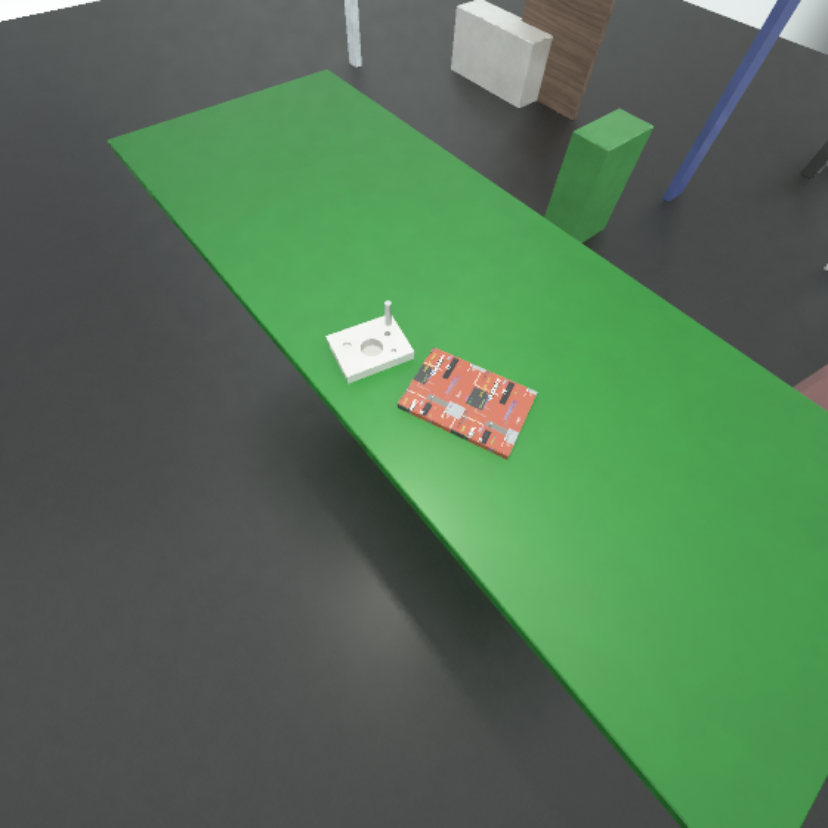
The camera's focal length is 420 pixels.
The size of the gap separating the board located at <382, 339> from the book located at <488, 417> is 2.1 cm.
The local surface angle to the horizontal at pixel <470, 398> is 0°.
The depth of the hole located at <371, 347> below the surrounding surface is 1.7 cm.
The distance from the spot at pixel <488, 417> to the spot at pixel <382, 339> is 21.0 cm.
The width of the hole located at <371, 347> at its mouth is 3.6 cm.
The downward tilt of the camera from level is 61°.
